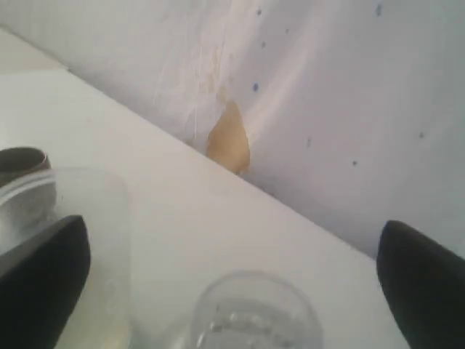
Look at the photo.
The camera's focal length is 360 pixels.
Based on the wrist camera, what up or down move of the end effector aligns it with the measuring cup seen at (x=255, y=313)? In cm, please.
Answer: down 20.1cm
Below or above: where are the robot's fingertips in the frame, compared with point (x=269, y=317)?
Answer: above
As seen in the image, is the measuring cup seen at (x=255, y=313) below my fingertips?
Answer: yes
